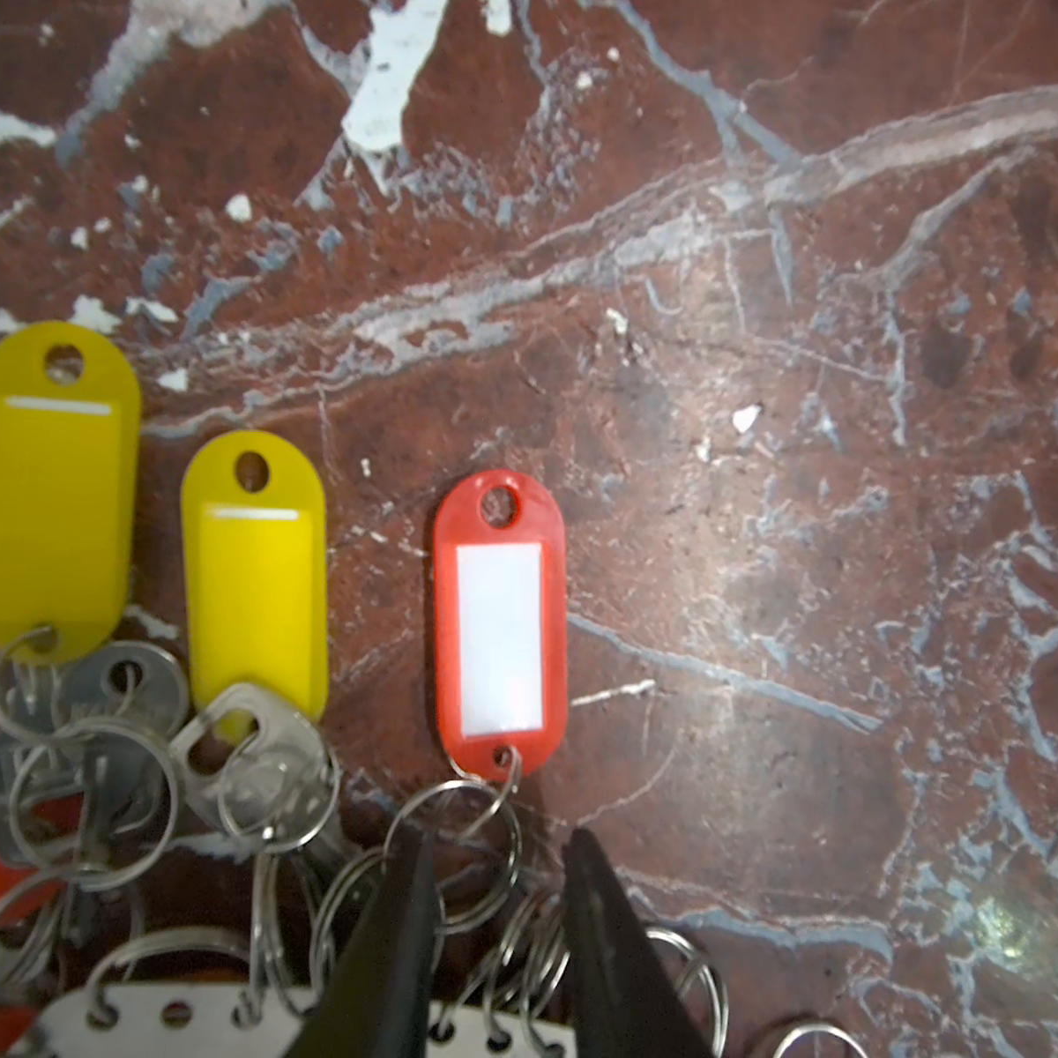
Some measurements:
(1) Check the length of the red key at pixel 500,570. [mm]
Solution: 49 mm
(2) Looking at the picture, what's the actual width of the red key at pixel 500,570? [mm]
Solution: 22 mm
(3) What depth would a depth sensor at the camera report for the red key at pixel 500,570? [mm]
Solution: 98 mm
